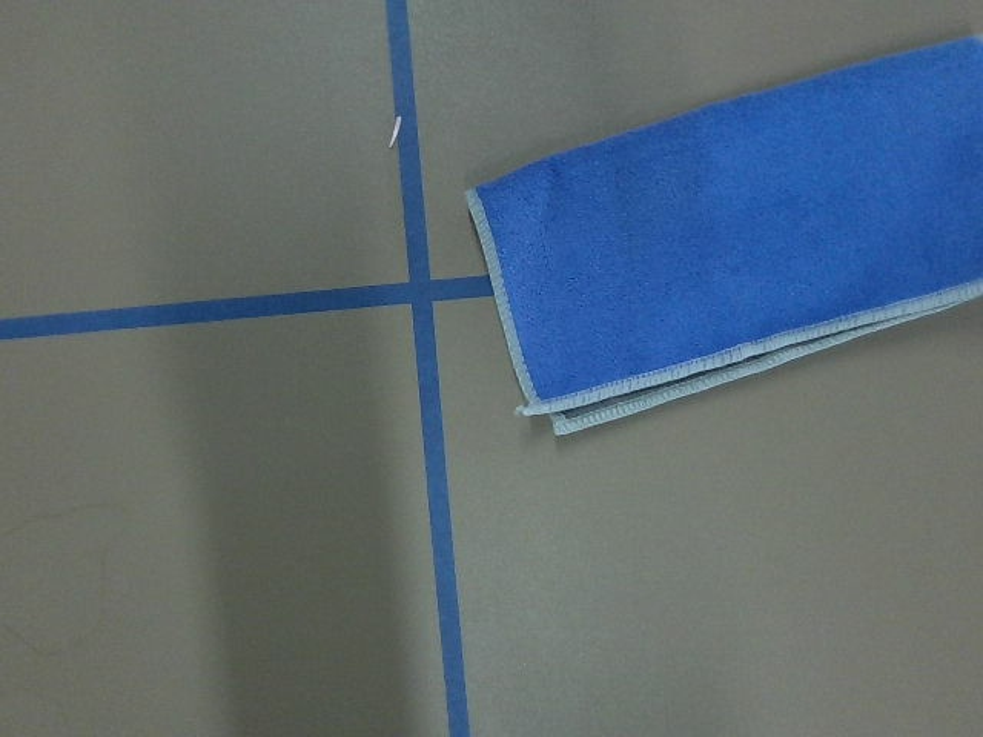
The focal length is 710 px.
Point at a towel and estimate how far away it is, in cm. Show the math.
Pixel: (739, 231)
Edge pixels: (711, 104), (794, 358)
Size in the image = √((794 − 711)² + (358 − 104)²) = 267 px
Real size ≈ 12.1 cm
Distance from the camera = focal length × real size ÷ size in the image = 710 × 12.1 ÷ 267 = 32.2 cm
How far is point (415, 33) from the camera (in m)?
0.331
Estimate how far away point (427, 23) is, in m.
0.330
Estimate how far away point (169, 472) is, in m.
0.342
